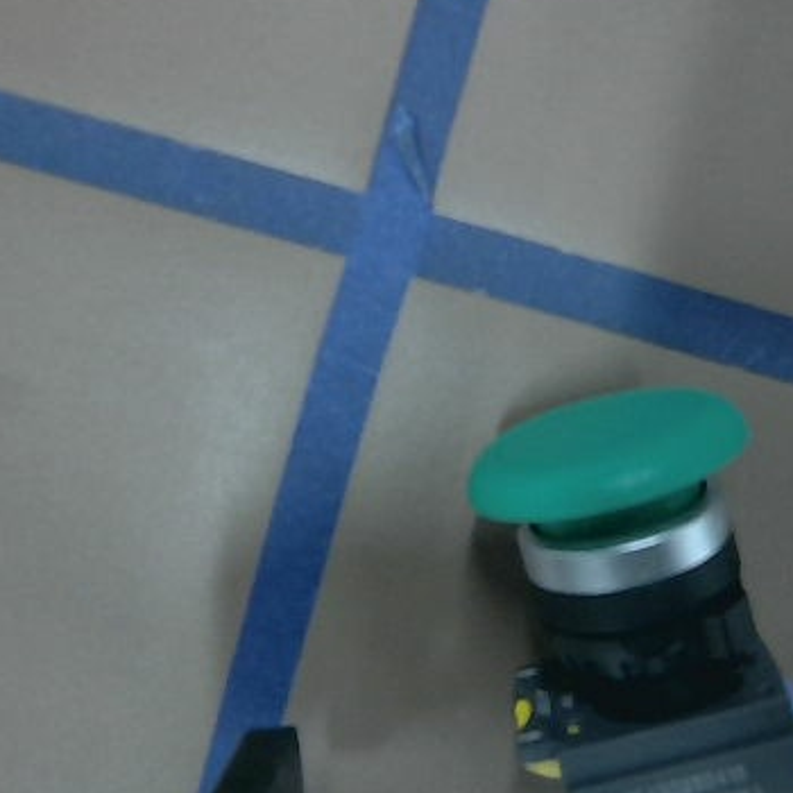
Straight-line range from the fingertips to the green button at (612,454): 6 cm.
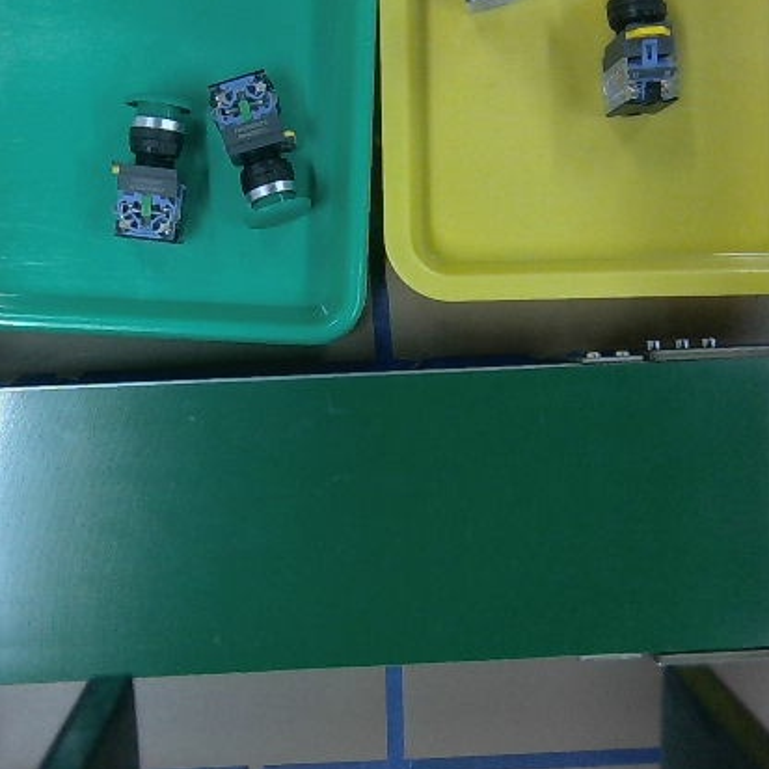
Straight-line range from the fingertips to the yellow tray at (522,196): 38 cm.
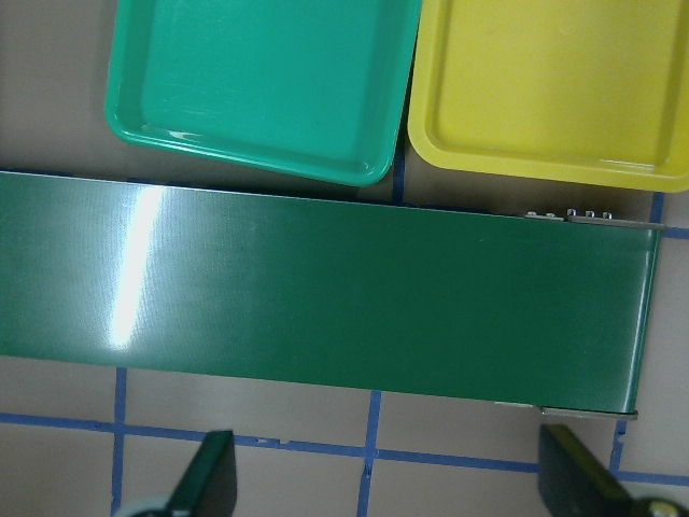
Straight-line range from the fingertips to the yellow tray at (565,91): 39 cm.
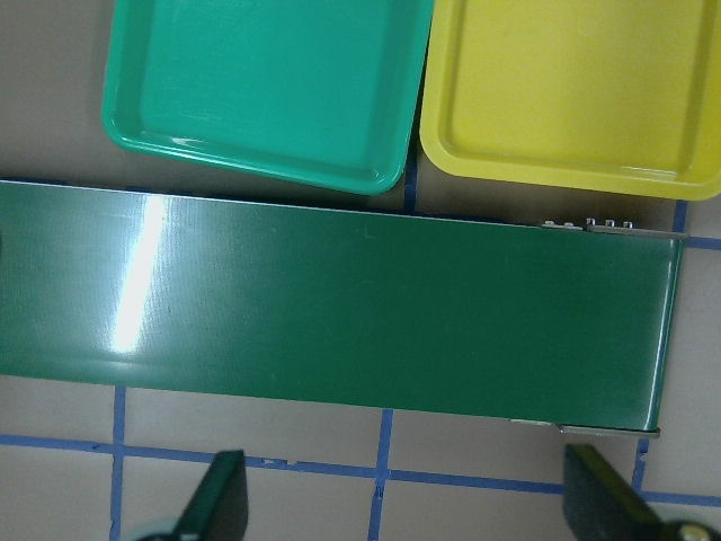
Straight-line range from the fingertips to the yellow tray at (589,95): 39 cm.
